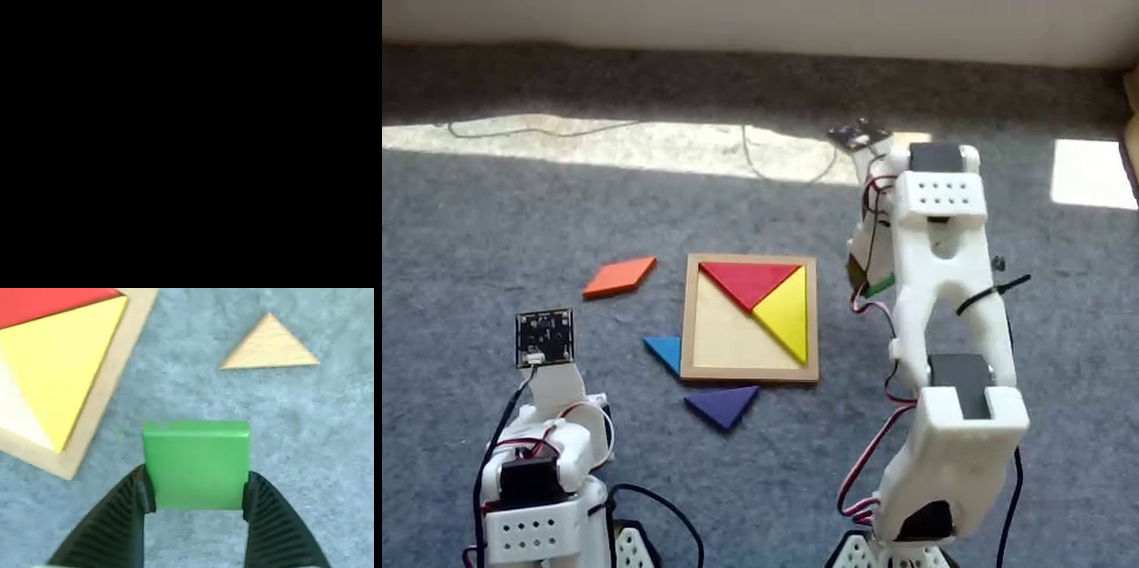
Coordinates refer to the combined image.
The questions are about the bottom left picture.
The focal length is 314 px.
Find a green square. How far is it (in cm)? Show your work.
Location: (196, 462)
Endpoints: (146, 464), (249, 464)
Apparent span = 249 - 146 = 103 px
True span ≈ 3.7 cm
Depth = focal length · true span / apparent span = 314 · 3.7 / 103 = 11.3 cm
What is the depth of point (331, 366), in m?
0.156
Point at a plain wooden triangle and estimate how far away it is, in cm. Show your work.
Location: (269, 346)
Endpoints: (267, 314), (270, 367)
Apparent span = √((270 - 267)² + (367 - 314)²) = 53 px
True span ≈ 2.4 cm
Depth = focal length · true span / apparent span = 314 · 2.4 / 53 = 14.2 cm
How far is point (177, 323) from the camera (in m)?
0.149
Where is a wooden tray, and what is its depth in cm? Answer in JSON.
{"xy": [135, 321], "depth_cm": 14.1}
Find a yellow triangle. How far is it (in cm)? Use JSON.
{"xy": [60, 364], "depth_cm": 15.0}
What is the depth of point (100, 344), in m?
0.145
